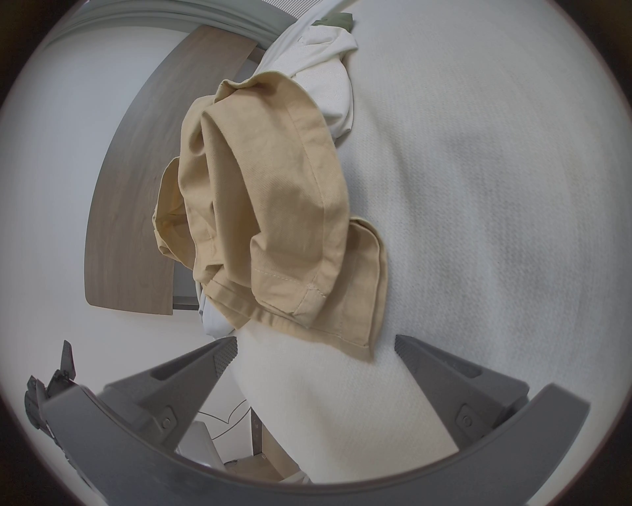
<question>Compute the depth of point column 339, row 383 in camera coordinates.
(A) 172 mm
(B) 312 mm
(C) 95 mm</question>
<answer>C</answer>
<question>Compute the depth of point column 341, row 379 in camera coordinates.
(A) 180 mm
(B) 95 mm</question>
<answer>B</answer>
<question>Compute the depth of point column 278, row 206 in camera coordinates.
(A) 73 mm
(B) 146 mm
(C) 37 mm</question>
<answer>A</answer>
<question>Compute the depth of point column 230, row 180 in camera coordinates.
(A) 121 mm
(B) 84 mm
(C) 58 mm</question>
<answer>B</answer>
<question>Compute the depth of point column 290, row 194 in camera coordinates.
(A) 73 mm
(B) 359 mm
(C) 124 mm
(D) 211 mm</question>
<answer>A</answer>
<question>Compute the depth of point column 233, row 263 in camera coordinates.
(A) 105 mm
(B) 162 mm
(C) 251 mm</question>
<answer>A</answer>
